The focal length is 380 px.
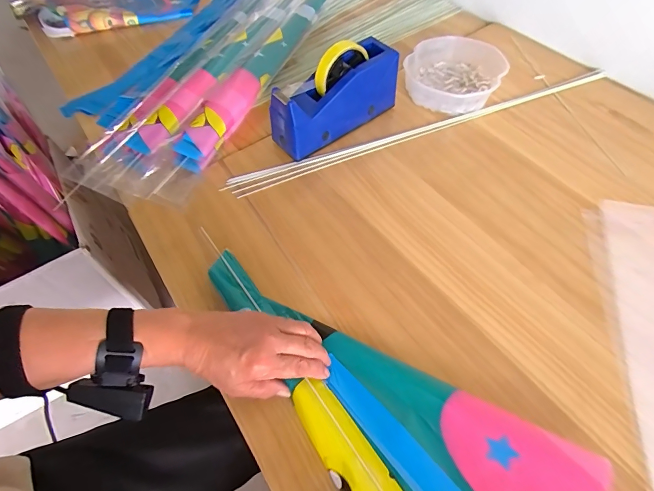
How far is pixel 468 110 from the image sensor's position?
612 mm

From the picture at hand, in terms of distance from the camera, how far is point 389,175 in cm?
54.4

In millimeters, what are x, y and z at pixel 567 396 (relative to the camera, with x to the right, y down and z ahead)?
(243, 153, 393)

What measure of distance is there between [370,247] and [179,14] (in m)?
0.790

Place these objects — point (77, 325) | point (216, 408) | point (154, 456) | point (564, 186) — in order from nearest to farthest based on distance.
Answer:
1. point (77, 325)
2. point (154, 456)
3. point (216, 408)
4. point (564, 186)

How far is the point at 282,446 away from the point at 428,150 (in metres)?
0.443

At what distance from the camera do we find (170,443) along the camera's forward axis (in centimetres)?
38.2

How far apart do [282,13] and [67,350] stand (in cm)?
72.7

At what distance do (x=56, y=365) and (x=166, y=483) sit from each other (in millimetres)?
163

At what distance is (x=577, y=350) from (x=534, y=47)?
0.583 metres

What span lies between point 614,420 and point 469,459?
15.3 centimetres

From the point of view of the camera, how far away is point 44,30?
0.846 m

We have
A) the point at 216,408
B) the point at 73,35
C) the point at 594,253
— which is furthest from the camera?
the point at 73,35

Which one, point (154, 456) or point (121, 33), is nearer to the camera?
point (154, 456)

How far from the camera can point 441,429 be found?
0.364 m

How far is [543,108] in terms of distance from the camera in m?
0.620

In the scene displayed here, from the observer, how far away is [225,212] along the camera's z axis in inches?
20.74

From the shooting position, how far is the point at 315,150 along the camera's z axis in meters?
0.575

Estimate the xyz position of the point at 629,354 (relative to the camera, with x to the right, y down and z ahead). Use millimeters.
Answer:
(315, 113, 408)

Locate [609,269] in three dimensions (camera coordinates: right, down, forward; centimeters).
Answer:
(33.3, 2.8, 46.2)

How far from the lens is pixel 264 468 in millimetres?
354

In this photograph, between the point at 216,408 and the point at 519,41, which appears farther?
the point at 519,41

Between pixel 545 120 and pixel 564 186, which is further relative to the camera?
pixel 545 120
